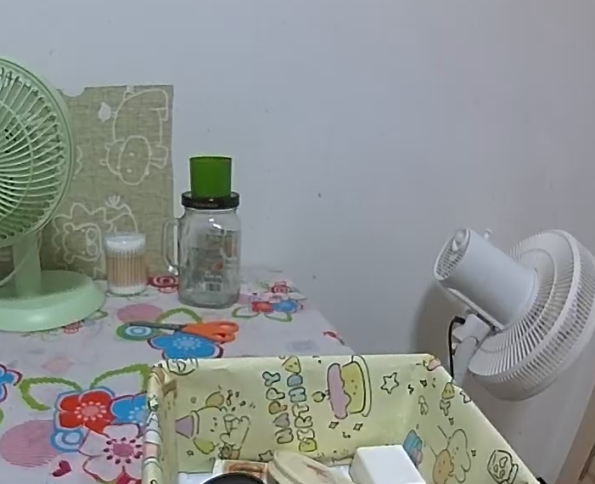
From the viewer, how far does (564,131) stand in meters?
0.95

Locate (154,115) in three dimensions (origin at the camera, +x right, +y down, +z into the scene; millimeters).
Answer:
(-193, -183, 708)

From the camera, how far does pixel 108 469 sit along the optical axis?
33.7 centimetres

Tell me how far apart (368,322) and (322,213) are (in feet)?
0.71

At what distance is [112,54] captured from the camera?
66.6 cm

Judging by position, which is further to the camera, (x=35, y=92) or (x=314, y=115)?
(x=314, y=115)

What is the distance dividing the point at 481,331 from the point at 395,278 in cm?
18.3

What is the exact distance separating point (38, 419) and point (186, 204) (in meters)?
0.32

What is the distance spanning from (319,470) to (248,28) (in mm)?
613

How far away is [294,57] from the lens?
750 millimetres

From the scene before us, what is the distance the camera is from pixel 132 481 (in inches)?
13.01

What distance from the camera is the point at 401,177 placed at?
2.816 feet

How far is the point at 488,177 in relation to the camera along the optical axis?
91.7cm

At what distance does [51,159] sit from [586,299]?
715 millimetres

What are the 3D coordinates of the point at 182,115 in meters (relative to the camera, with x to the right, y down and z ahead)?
(-0.155, -0.182, 0.721)

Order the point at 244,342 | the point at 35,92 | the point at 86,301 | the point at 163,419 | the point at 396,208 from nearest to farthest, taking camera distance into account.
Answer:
the point at 163,419 < the point at 35,92 < the point at 244,342 < the point at 86,301 < the point at 396,208

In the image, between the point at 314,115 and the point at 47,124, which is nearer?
the point at 47,124

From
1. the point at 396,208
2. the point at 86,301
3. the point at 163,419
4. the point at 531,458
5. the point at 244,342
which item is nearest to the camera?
the point at 163,419

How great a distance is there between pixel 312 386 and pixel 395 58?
63.0 centimetres

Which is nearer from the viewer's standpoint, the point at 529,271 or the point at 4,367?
the point at 4,367

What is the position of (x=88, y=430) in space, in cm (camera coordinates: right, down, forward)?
(-16.7, 15.1, 37.9)

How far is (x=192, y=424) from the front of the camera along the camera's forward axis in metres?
0.32

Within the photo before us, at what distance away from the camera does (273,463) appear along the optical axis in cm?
29.8
